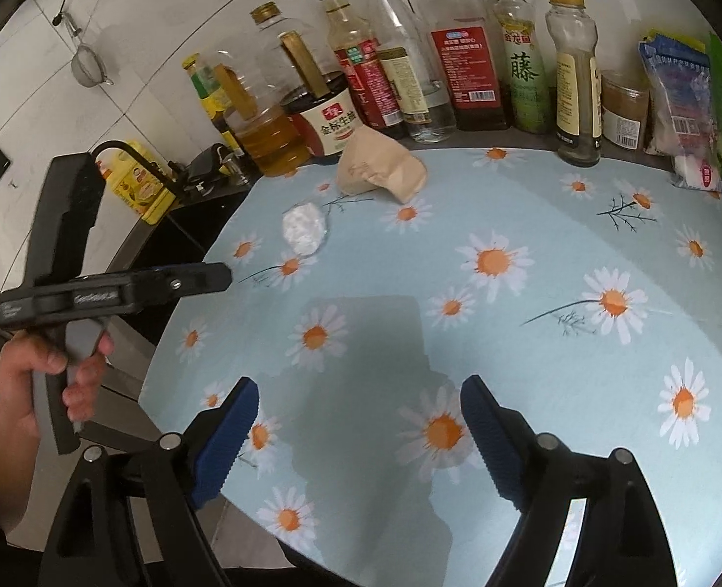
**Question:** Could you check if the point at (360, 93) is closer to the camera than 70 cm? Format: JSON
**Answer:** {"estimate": true}

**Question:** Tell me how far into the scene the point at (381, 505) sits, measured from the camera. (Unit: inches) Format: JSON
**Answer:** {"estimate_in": 6.3}

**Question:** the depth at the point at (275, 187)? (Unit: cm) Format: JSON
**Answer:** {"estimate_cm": 43.4}

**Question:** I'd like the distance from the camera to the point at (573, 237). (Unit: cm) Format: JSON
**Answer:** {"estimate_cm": 20.2}

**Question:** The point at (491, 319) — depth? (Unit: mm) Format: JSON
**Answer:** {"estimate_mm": 199}

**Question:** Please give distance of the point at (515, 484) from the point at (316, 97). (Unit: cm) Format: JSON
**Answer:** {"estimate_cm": 40.4}

